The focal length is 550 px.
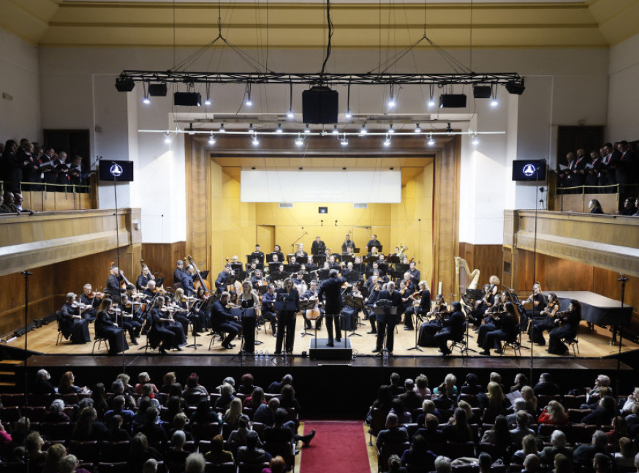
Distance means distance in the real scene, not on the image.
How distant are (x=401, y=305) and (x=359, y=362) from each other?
5.91 ft

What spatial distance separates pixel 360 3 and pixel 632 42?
21.3 feet

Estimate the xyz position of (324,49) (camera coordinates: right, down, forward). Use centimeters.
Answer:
(14, -487, 1441)

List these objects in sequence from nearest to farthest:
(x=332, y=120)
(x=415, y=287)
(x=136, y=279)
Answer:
(x=332, y=120), (x=415, y=287), (x=136, y=279)

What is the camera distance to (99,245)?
42.3ft

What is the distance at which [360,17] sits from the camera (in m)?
13.4

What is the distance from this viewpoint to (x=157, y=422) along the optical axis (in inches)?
240

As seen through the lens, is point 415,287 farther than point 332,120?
Yes

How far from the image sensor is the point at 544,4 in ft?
42.5

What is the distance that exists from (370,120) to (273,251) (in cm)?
519

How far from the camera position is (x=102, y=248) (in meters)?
13.1

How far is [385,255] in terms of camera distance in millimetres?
17596

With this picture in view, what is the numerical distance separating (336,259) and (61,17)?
9.34m

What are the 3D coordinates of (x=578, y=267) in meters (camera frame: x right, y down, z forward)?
(6.57, 0.80, 13.95)

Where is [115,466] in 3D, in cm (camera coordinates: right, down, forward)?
(-202, 228, 545)

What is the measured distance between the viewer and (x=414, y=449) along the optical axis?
5588mm

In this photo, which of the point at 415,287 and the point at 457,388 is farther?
the point at 415,287

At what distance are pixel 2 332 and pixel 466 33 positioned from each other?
1281cm

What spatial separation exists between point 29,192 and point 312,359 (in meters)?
6.35

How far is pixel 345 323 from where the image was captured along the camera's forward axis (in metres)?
11.3

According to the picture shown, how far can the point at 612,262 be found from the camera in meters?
9.62

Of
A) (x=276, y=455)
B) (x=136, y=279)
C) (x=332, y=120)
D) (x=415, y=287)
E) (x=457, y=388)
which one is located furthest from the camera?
(x=136, y=279)
